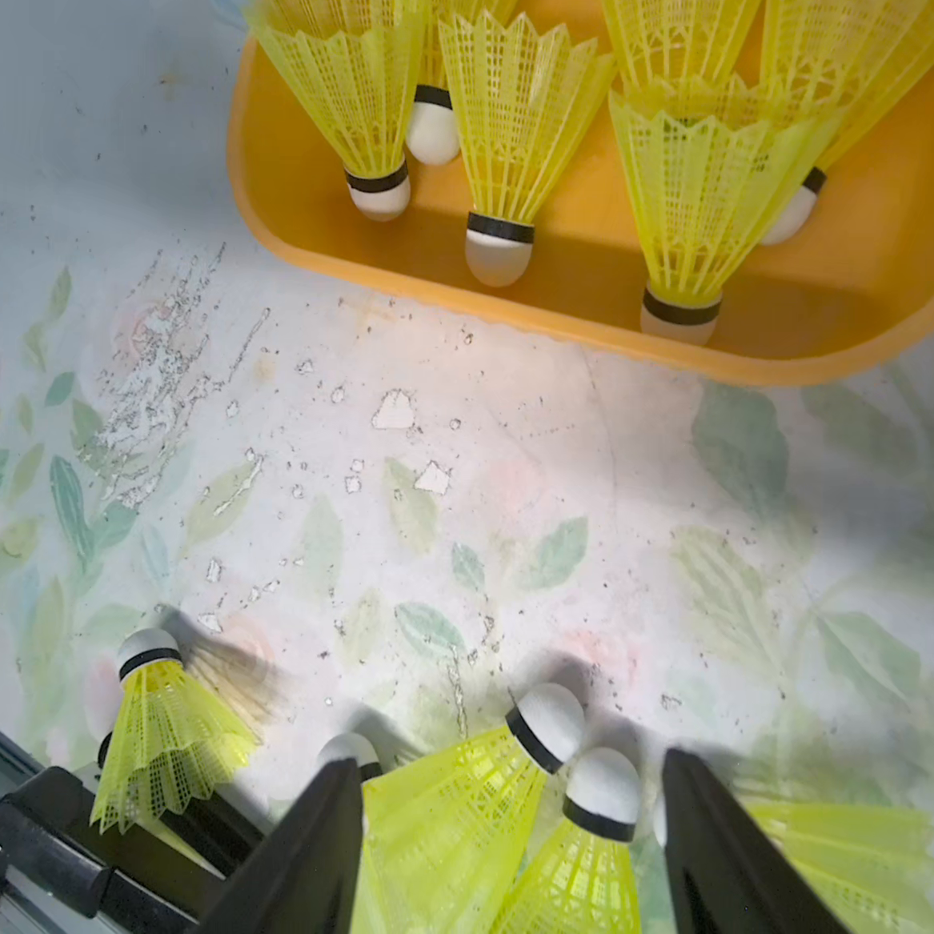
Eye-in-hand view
(1) Which way should I slide the crop box to centre the neon yellow-green plastic shuttlecock at pixel 679,18, left or right?
Solution: Right
(2) If you stood beside the camera facing the same way as the lens, which side is the orange box at pixel 834,298 on, right or left?
Solution: Right
